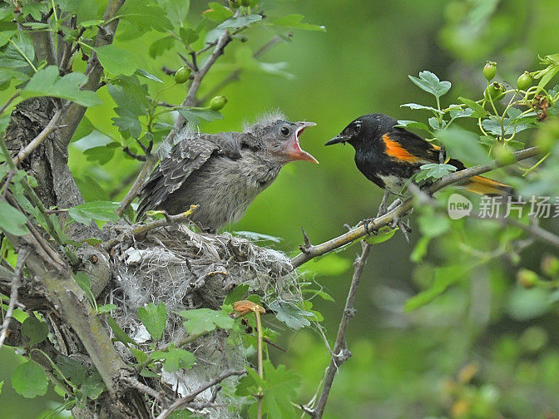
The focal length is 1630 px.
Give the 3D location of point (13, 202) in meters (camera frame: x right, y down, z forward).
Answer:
(-0.69, -0.02, 4.25)

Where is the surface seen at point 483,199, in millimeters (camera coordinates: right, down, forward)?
(624, -29, 4958)

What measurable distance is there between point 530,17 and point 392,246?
10.9 metres

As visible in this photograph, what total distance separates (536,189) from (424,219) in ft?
1.11

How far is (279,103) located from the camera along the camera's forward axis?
14.6 meters

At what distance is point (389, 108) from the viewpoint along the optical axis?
50.2 ft

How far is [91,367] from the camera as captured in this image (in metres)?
5.06

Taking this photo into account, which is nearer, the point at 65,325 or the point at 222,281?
the point at 65,325

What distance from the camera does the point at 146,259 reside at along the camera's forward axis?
712cm

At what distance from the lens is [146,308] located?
488 centimetres

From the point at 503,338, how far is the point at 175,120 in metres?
5.56

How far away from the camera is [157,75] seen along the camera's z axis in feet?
28.8

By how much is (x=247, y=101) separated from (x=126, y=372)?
918 cm

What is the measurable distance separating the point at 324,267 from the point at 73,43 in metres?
2.27

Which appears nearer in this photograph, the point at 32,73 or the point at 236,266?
the point at 32,73

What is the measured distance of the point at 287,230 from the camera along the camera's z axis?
13.3 meters

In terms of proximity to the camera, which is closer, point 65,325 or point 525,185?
point 525,185

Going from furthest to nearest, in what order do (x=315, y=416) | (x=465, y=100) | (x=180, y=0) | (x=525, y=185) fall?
(x=180, y=0) > (x=315, y=416) > (x=465, y=100) > (x=525, y=185)

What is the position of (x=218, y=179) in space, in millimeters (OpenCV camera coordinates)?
(-333, -161, 8848)

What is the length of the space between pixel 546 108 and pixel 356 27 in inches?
462

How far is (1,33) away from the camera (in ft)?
16.0

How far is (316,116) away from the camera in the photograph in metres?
14.9

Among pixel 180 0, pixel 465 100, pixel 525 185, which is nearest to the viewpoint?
pixel 525 185
